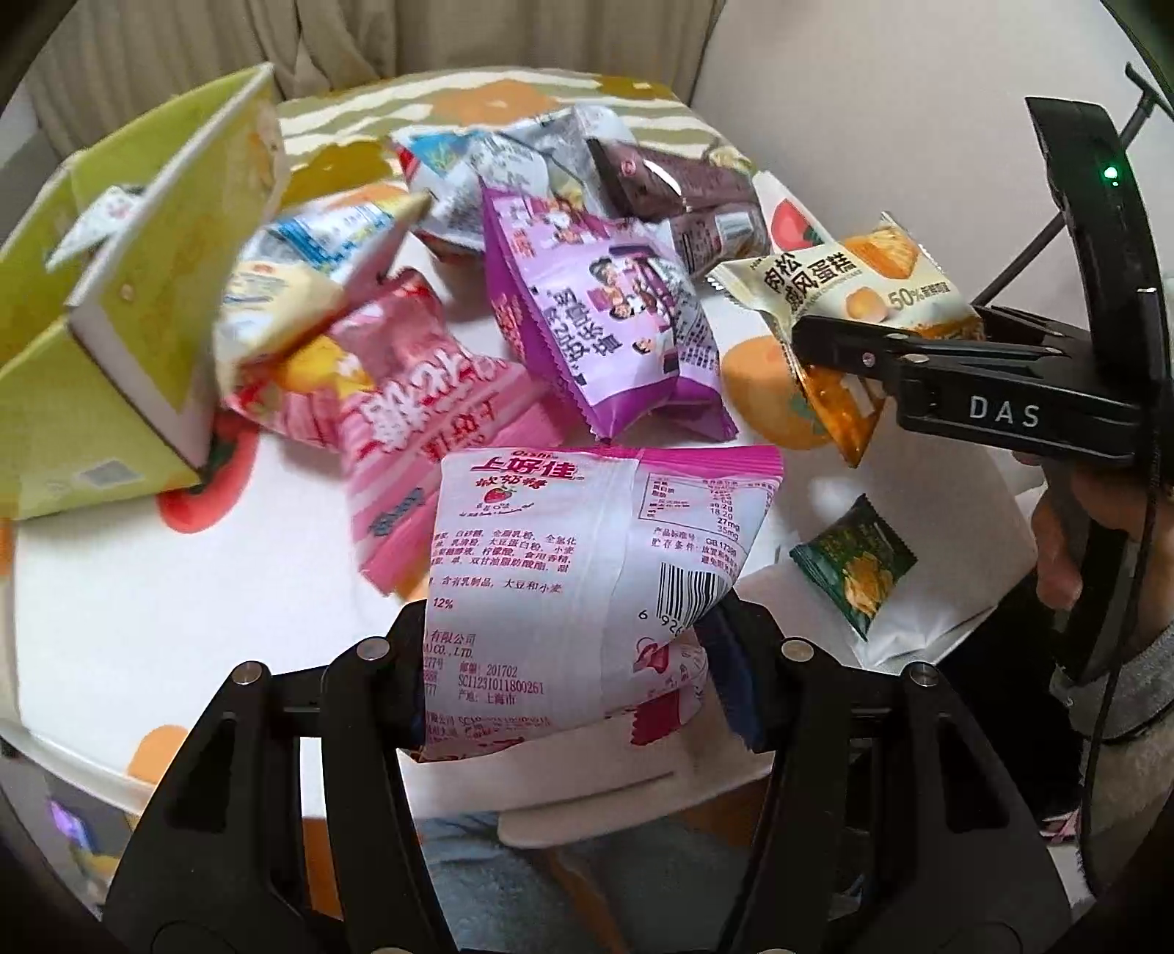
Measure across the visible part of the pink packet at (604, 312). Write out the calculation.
Actual span: about 8.0 cm
Edge pixels: (506, 336), (694, 291)
Apparent span = sqrt((694 - 506)^2 + (336 - 291)^2) = 193 px
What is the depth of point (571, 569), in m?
0.08
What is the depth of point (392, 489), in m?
0.15
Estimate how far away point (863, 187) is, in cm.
64.7
